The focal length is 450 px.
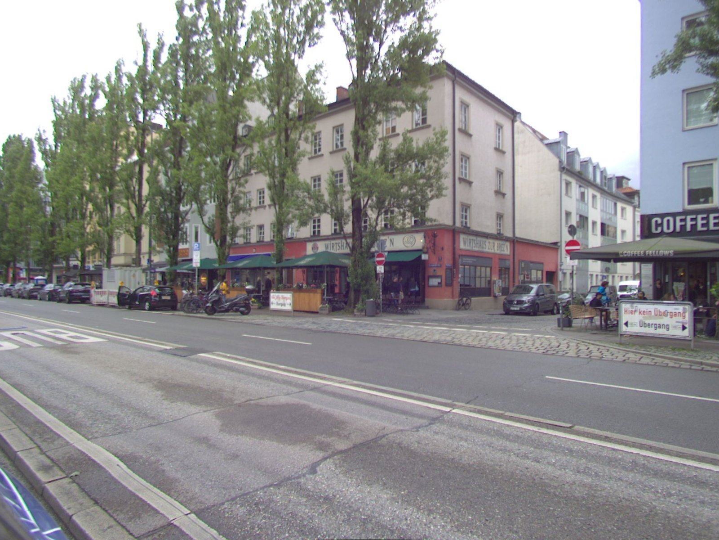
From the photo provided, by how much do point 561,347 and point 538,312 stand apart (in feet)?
50.7

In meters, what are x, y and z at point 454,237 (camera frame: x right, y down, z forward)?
(5.56, -1.84, 26.02)

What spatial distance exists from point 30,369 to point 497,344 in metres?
9.55

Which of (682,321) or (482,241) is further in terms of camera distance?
(482,241)

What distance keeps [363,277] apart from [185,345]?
37.8 ft

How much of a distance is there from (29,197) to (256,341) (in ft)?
232

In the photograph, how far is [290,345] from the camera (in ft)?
36.1

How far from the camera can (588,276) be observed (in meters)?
45.0

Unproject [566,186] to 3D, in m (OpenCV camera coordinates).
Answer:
(19.67, -7.68, 41.88)

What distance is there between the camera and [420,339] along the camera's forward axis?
12653 millimetres

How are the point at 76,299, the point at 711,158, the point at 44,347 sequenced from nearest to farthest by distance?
the point at 44,347 → the point at 711,158 → the point at 76,299

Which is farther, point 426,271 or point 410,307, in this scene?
point 426,271

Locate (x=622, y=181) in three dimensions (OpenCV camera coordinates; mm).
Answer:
(36822, -12069, 61830)

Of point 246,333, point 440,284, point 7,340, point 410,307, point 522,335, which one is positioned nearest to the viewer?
point 7,340

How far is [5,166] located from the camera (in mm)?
71374

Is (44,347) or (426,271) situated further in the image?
(426,271)

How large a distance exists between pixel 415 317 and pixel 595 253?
8981 mm

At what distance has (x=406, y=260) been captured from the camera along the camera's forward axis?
25.7m

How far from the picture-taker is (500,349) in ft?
34.3

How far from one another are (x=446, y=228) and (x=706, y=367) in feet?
58.4

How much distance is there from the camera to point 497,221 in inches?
1204

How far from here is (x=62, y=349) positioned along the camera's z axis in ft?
30.0

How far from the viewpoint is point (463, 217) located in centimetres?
2720
